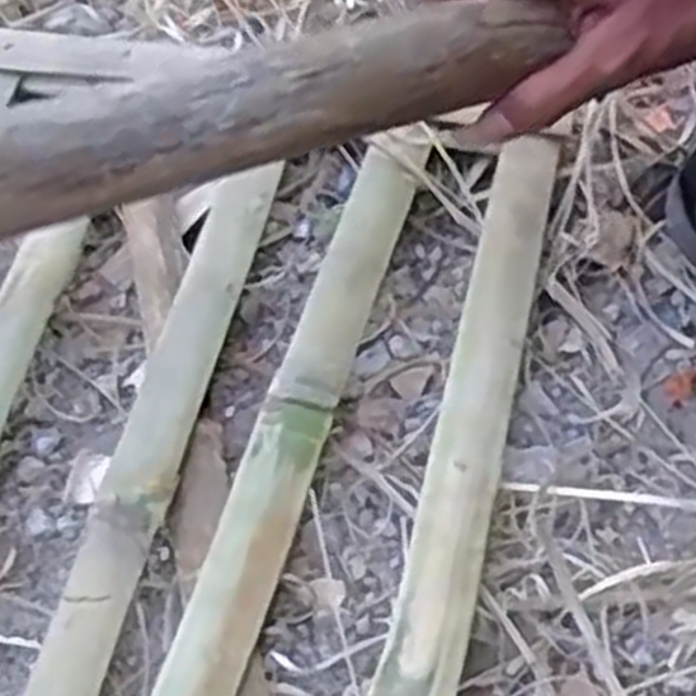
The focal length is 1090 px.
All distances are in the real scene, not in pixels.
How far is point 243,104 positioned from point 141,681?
0.721 feet

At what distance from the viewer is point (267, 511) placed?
424mm

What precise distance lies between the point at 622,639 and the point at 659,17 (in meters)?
0.23

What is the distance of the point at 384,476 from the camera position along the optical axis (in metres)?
0.47

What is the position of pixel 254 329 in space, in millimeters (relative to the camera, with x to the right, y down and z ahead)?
(-44, -9, 512)

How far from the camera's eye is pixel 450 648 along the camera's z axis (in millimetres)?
398

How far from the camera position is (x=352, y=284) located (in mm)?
480

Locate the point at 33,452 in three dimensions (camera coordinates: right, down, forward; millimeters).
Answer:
(-137, 45, 474)

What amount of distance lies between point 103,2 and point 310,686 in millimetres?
404

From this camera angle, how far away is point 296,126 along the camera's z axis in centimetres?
37.2

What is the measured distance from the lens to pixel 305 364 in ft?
1.50

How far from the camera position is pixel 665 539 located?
0.45 meters

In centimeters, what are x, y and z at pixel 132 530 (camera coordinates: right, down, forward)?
(-8.3, 7.0, 41.8)

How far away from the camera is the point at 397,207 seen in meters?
0.51

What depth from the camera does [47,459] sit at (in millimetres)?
471
